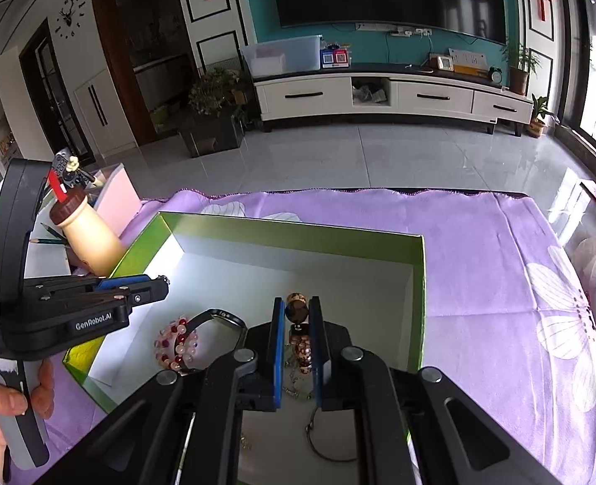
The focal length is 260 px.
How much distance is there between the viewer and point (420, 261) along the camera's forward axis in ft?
0.574

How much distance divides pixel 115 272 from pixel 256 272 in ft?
0.504

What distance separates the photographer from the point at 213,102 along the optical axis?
5.008 feet

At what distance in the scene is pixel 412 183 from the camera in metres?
1.058

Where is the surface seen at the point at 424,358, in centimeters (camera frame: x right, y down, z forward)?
(10.9, 10.0, 18.6)

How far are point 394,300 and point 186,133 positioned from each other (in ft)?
5.381

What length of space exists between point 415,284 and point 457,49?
200.1cm

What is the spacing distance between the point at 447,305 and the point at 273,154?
1.356m

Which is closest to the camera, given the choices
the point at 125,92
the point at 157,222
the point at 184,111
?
the point at 157,222

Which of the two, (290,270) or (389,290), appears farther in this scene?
(290,270)

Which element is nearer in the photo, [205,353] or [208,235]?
[205,353]

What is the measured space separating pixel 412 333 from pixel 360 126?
1.634 m

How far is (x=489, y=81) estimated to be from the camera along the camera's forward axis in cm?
112.9

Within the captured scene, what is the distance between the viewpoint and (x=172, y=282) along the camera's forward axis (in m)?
0.282

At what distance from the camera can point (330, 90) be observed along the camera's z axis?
1363mm

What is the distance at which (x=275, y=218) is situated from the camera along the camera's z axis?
337 mm

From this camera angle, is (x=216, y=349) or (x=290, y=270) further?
(x=290, y=270)

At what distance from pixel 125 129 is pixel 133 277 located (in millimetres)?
2628

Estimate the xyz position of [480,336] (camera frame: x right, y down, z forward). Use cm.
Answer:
(17.0, 8.9, 18.4)

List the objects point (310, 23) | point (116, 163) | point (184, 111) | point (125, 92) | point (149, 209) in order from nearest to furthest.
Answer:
point (149, 209), point (310, 23), point (125, 92), point (116, 163), point (184, 111)

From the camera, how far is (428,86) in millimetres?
1220

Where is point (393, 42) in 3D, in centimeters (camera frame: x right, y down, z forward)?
(65.9, -137.1, 127.1)

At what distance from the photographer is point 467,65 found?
121.4 cm
